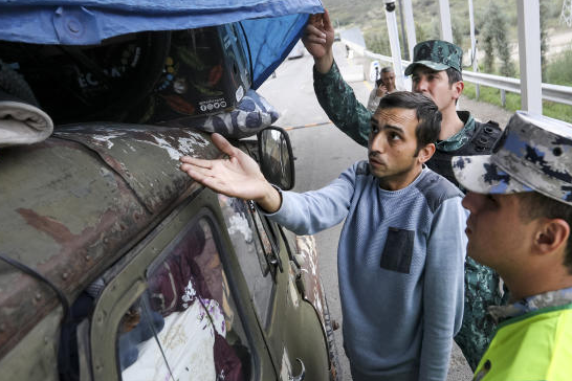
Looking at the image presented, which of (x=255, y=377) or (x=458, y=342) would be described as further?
(x=458, y=342)

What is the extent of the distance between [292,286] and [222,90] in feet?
3.16

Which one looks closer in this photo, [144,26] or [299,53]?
[144,26]

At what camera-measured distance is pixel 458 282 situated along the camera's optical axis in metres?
1.55

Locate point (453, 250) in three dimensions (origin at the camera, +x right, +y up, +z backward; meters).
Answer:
(0.58, -0.21, -1.53)

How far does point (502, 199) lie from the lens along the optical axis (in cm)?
115

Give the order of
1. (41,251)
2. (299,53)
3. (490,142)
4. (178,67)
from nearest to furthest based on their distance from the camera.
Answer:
(41,251) < (178,67) < (490,142) < (299,53)

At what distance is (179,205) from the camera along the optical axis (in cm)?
130

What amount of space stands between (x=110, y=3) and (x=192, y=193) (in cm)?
53

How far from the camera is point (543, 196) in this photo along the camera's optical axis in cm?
108

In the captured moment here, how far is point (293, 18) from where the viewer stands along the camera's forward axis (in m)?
2.48

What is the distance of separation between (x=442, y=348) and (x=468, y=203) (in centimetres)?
60

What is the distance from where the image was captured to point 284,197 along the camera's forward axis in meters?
1.68

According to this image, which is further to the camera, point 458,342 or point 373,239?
point 458,342

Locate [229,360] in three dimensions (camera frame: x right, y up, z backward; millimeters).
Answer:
(-154, -491, -1348)

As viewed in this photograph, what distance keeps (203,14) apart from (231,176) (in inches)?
20.0

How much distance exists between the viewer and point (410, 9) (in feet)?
33.8

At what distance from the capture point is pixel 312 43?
2440 millimetres

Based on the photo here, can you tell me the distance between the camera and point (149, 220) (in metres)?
1.13

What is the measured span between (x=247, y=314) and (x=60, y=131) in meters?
0.76

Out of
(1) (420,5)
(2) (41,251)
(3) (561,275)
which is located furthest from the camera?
(1) (420,5)

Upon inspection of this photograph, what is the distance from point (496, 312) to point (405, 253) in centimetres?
47

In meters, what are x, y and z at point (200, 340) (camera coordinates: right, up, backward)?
(-0.22, -0.40, -1.24)
